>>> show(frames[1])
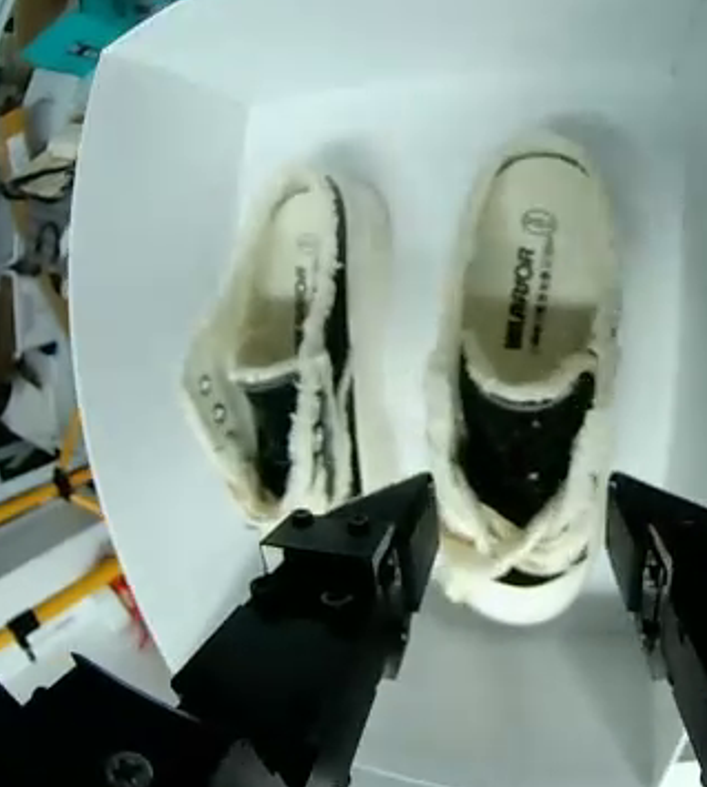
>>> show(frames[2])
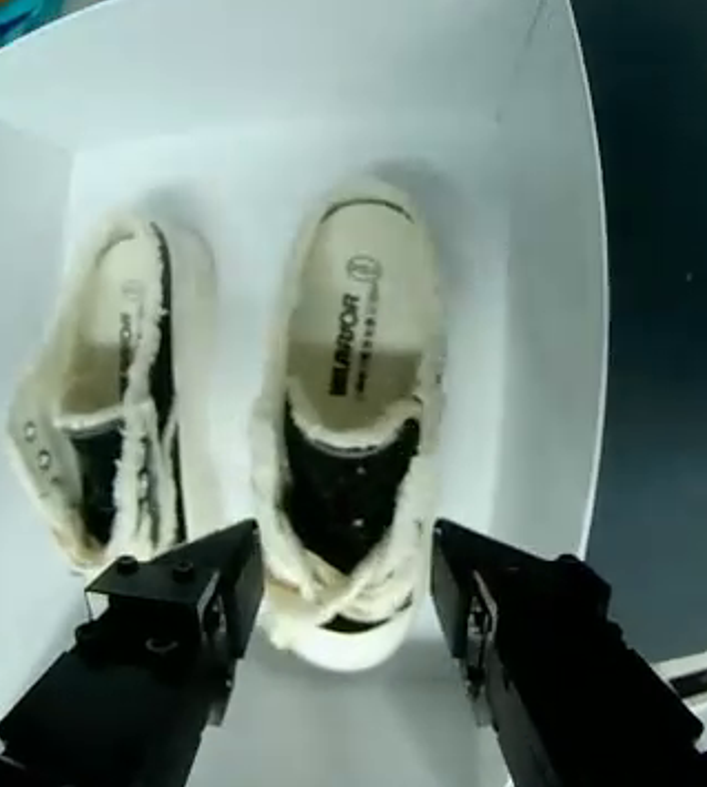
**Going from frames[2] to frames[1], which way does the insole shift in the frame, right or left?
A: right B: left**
A

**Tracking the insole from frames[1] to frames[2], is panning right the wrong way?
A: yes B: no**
A

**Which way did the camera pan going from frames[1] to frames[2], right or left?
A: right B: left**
A

